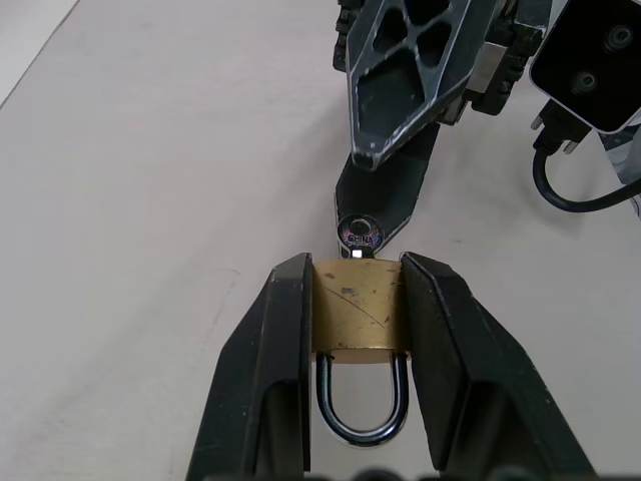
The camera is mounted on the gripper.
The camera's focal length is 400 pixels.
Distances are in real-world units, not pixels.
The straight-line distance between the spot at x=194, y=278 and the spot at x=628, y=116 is 18.6cm.
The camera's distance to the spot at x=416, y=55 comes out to 8.0cm.
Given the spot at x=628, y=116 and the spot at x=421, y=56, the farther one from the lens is the spot at x=628, y=116.
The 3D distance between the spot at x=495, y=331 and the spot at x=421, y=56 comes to 5.6cm.
